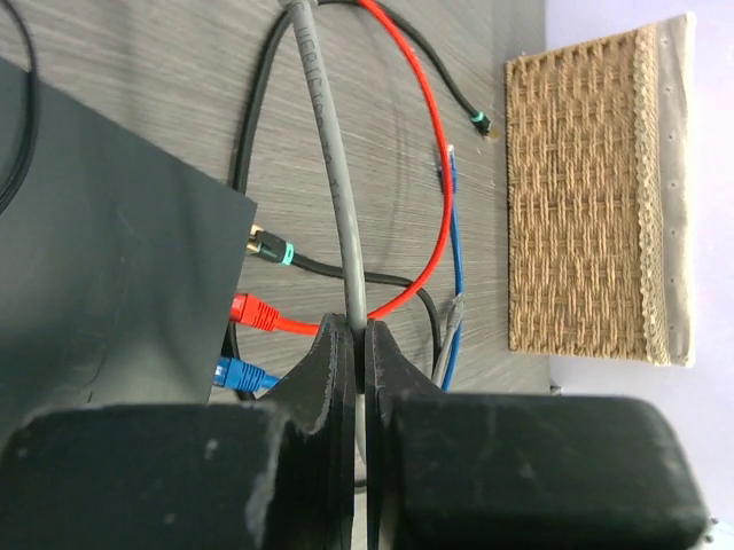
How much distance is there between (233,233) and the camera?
0.617 ft

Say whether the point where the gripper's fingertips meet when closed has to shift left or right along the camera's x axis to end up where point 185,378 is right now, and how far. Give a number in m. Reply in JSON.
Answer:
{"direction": "left", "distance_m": 0.065}

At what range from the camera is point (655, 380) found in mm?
651

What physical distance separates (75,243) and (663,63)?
1.724 feet

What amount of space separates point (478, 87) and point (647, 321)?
11.63 inches

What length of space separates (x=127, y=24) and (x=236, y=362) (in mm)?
145

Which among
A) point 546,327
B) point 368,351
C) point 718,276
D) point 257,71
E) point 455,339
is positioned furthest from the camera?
point 718,276

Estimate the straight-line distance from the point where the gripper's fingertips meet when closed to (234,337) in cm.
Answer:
8.7

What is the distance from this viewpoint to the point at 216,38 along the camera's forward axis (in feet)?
0.692

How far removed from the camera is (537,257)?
1.694 feet

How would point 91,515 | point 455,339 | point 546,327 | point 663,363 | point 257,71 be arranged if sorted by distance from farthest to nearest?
1. point 546,327
2. point 663,363
3. point 455,339
4. point 257,71
5. point 91,515

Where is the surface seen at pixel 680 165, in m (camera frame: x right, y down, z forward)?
(0.303, -0.108, 0.431)

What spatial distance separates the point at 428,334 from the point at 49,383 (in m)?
0.283

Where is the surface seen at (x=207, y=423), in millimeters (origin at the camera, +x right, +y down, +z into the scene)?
(-12, 11, 33)

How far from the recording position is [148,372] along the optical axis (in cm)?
15.7

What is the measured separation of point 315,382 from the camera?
0.092 m

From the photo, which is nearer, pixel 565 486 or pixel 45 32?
pixel 565 486

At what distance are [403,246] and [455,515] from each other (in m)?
0.318

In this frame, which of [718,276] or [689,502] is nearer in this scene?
[689,502]

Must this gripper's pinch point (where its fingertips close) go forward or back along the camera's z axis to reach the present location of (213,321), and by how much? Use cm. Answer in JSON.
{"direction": "forward", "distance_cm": 3.0}

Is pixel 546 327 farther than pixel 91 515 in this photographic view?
Yes

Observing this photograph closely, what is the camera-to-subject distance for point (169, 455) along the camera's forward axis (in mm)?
32

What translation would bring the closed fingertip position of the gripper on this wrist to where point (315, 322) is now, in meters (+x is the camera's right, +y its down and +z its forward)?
(-0.027, 0.008, 0.115)

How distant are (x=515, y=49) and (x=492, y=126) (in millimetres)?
155

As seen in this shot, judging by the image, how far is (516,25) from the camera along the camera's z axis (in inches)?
22.72

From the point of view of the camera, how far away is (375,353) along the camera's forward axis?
0.110 m

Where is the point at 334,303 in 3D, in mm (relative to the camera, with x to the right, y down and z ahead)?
(-21, 16, 278)
